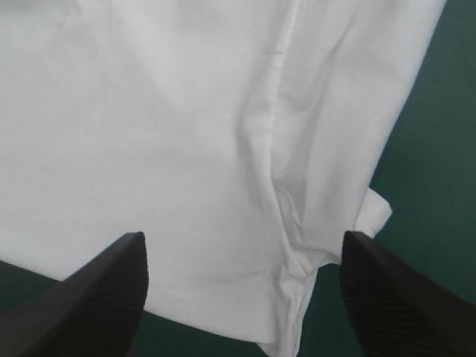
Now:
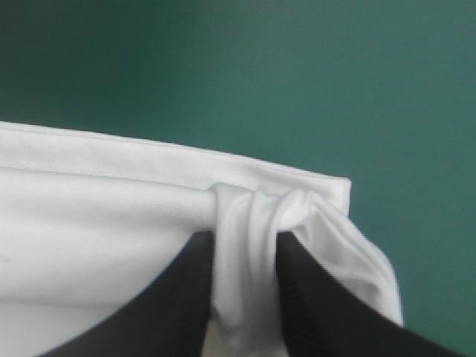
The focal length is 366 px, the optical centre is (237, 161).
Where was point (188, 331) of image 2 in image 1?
on the gripper
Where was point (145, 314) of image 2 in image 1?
on the gripper
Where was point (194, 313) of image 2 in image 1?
on the gripper
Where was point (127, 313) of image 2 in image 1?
on the gripper
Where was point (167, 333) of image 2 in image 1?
on the gripper
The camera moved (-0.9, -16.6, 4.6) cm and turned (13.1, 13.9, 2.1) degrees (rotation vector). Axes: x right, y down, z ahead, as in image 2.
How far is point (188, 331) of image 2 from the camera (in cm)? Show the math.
Same point in image 1: it moves with the camera, so can't triangulate
Depth ~ 7.8 cm
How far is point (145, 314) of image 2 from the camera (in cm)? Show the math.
Same point in image 1: it moves with the camera, so can't triangulate
Depth ~ 7.4 cm
